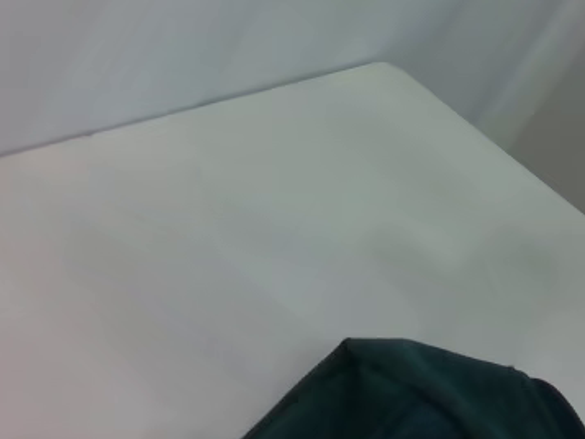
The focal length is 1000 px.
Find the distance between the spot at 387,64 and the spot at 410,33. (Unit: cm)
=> 3.8 cm.
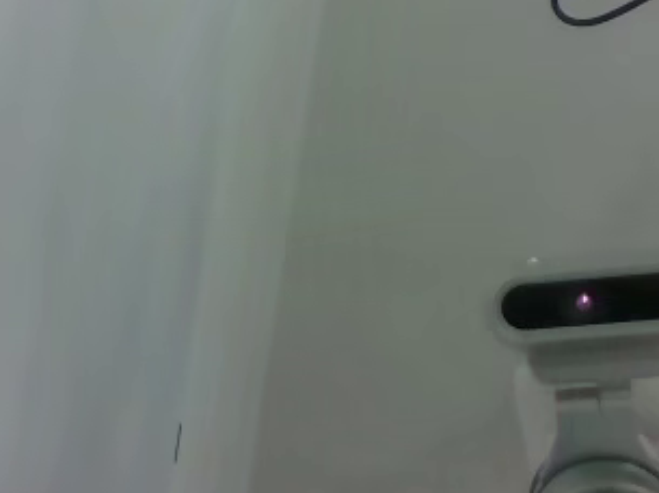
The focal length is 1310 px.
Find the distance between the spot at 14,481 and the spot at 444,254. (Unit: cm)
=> 86.3 cm.
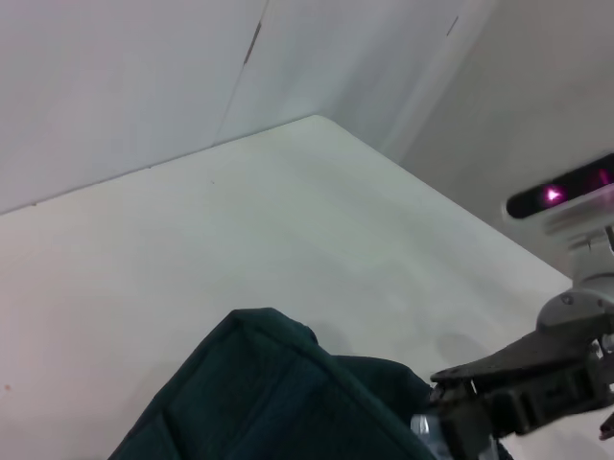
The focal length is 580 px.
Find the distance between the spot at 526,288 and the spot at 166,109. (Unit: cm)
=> 48.1 cm.
